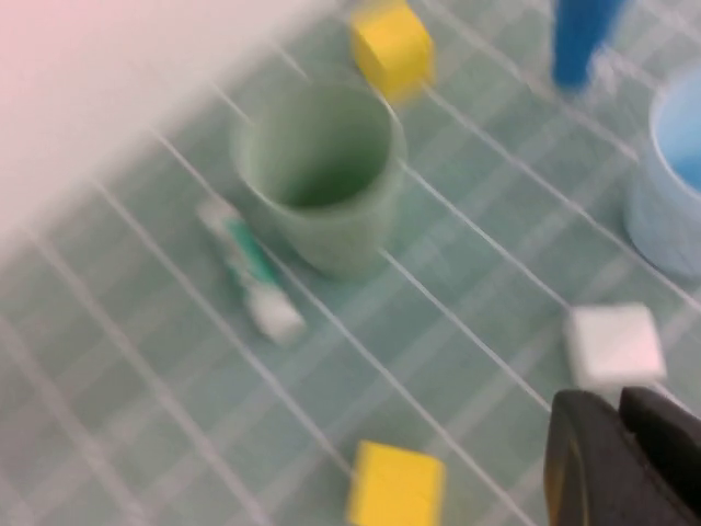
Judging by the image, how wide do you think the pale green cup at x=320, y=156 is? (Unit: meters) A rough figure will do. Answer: approximately 0.08 m
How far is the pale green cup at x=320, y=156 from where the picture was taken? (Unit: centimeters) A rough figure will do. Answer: approximately 37 cm
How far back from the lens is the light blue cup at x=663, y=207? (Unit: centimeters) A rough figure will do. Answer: approximately 32 cm
